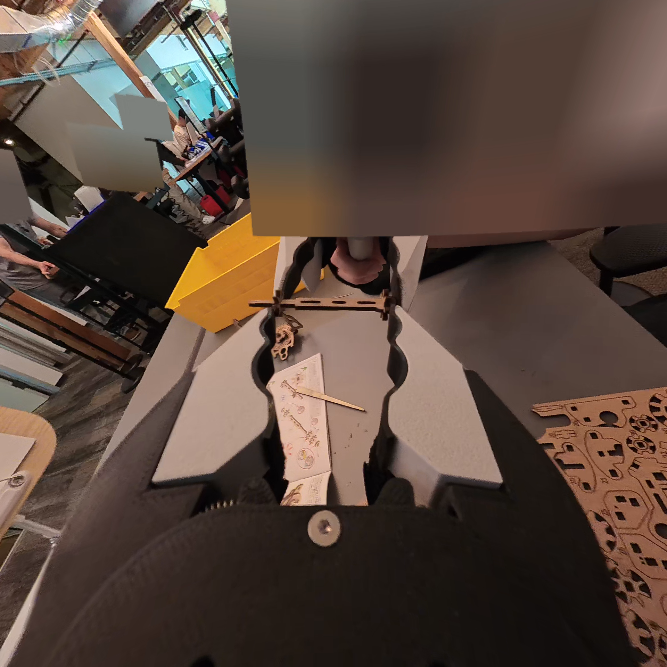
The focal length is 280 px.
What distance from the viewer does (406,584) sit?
0.143 feet

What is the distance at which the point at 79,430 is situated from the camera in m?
2.37

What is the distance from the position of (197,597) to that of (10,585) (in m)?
2.76

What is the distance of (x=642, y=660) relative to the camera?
13.7 cm

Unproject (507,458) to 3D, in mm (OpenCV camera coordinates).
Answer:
(41, 29, 65)

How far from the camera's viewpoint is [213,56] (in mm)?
4842

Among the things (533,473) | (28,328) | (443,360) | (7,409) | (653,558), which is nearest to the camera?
(533,473)

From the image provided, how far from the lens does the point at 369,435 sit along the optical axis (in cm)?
28.0

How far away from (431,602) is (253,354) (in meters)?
0.08

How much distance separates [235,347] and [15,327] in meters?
5.12

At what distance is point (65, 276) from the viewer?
210.6cm

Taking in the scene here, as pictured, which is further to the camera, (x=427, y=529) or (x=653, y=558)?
(x=653, y=558)

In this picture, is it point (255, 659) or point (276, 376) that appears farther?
point (276, 376)

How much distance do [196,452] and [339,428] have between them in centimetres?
24.8

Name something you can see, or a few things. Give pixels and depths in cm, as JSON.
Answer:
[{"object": "yellow bin", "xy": [231, 278], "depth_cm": 46.6}, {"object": "instruction leaflet", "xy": [303, 415], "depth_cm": 33.4}, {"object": "grey table", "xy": [505, 324], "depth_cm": 27.8}, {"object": "dark slotted wooden bar", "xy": [332, 303], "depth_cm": 15.6}]

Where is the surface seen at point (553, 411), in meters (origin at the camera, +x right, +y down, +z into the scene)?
(0.168, 0.060, 0.214)

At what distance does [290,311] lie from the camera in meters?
0.48

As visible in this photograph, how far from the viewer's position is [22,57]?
14.061 feet
